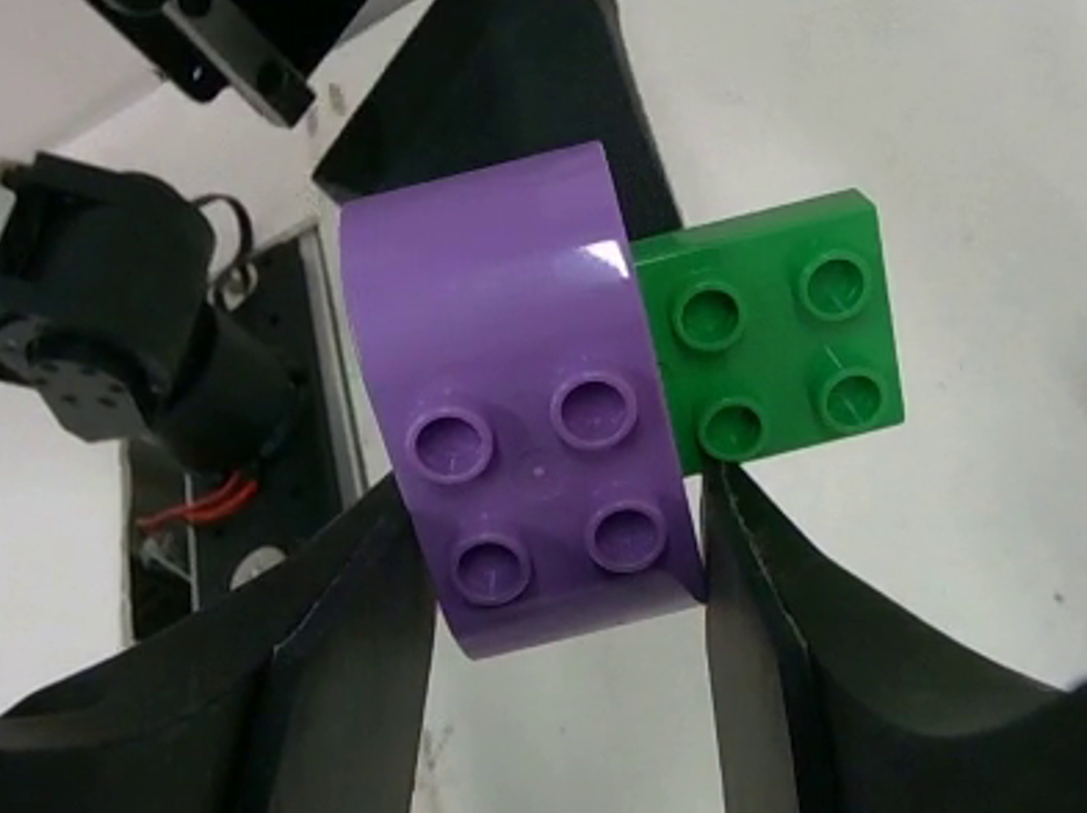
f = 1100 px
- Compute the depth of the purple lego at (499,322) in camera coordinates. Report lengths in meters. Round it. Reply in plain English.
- From the viewpoint of this photo, the purple lego at (499,322) is 0.12 m away.
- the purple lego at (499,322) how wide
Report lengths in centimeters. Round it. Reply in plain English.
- Width-wise, the purple lego at (499,322) comes in at 3 cm.
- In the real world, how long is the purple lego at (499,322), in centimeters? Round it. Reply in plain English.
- The estimated length of the purple lego at (499,322) is 6 cm.
